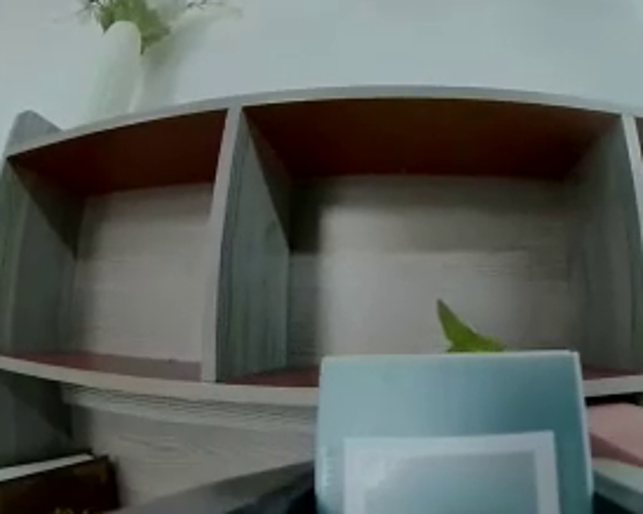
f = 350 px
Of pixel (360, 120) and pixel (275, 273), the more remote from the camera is pixel (275, 273).
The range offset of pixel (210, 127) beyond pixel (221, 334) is 2.4 in.
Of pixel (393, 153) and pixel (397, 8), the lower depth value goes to pixel (393, 153).
